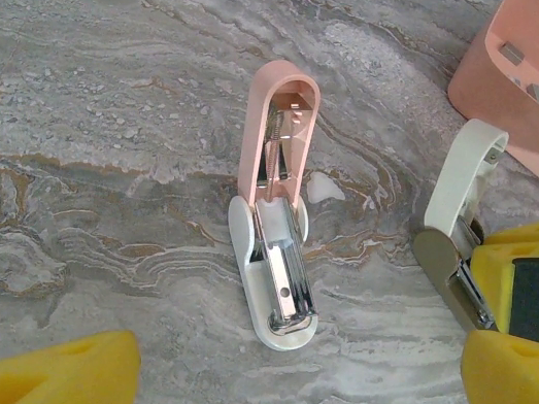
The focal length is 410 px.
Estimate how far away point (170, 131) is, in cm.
19.2
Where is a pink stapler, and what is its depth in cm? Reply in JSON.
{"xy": [267, 215], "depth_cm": 16.9}
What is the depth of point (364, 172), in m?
0.227
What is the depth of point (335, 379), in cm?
17.3
